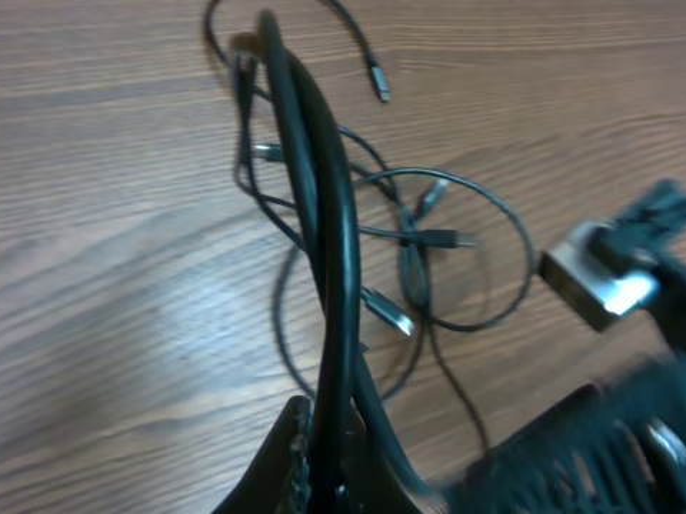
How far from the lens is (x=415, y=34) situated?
41.4cm

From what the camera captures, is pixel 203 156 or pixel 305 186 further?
pixel 203 156

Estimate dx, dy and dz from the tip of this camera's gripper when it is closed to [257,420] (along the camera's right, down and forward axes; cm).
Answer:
(-5.1, 7.1, 20.1)

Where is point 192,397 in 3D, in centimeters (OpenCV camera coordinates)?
(-9.4, 8.7, 28.4)

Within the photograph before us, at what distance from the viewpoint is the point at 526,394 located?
1.247 feet

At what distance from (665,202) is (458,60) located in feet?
0.967

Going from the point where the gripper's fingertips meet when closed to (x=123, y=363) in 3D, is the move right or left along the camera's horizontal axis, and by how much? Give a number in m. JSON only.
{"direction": "left", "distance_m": 0.128}

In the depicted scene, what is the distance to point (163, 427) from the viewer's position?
274 millimetres

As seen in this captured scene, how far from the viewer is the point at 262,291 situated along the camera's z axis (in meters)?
0.314

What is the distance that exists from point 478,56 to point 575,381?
1.004 feet

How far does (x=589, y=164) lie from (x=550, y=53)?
12.1cm

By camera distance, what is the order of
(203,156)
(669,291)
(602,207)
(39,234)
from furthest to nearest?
(602,207)
(203,156)
(39,234)
(669,291)

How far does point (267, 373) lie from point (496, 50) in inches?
14.46

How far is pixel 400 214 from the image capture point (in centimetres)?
36.8

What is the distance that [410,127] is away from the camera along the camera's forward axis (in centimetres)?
39.0

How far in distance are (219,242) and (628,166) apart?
42.5cm

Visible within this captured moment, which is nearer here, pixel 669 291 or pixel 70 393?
pixel 669 291

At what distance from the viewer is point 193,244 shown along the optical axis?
0.994ft

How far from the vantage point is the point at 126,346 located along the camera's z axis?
0.276 metres

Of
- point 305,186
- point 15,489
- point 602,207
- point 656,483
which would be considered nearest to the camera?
point 305,186

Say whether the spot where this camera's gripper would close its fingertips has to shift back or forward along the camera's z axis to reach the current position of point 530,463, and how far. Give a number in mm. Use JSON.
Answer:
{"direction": "forward", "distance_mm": 42}

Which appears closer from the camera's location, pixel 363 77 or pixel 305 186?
pixel 305 186

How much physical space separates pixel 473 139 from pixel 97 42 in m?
0.304

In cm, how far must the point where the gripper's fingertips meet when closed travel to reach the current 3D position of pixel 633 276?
14.3

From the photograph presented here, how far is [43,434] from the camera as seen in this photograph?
25.0cm

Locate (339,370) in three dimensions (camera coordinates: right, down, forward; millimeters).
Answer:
(-1, 18, 74)

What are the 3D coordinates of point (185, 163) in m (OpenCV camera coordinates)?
(-0.108, -0.064, 0.312)
